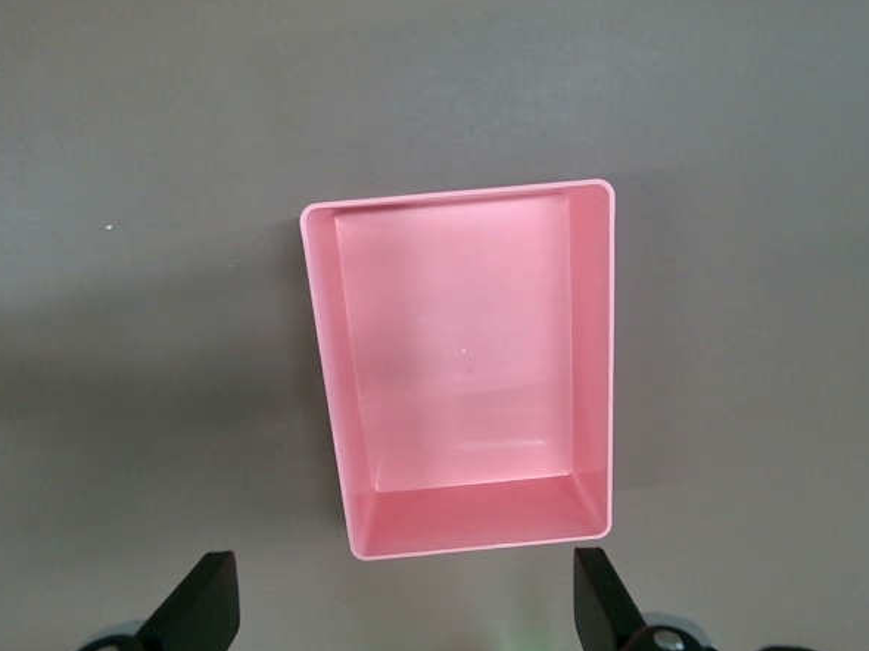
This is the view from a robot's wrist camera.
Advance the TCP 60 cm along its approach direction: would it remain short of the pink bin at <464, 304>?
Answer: No
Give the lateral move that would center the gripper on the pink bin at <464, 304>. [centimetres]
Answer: Right 3.5 cm
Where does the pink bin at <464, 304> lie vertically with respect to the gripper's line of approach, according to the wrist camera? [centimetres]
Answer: Up 6.0 cm
